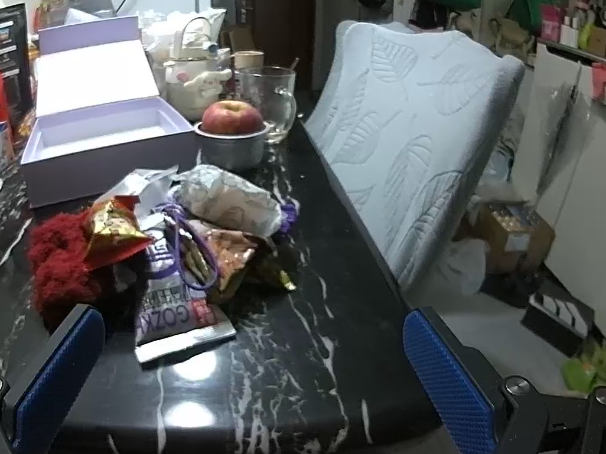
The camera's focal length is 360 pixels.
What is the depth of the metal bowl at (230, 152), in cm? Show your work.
Physical size ≈ 8.0 cm
Edges: (200, 145), (264, 148)
Size in the image = √((264 - 200)² + (148 - 145)²) = 64 px
Depth = focal length × physical size / size in the image = 360 × 8.0 / 64 = 45.0 cm
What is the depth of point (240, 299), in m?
0.270
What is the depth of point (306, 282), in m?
0.287
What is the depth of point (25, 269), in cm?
28.7
